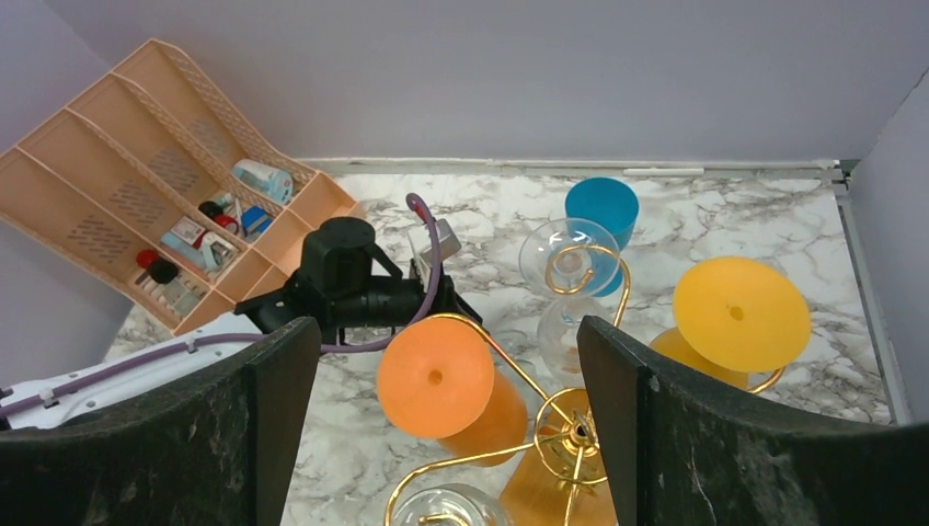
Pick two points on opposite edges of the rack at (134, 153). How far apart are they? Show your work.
Actual span ≈ 35.2 cm
Opposite edges: (101, 280), (243, 115)
Span in pixels = √((243 - 101)² + (280 - 115)²) = 218 px
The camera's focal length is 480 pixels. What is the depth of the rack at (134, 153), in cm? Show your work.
Depth = focal length · actual span / span in pixels = 480 · 35.2 / 218 = 77.5 cm
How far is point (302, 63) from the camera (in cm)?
73.2
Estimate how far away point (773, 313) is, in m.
0.278
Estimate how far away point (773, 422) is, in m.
0.066
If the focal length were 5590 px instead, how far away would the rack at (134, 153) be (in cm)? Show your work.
Depth = focal length · actual span / span in pixels = 5590 · 35.2 / 218 = 902.6 cm
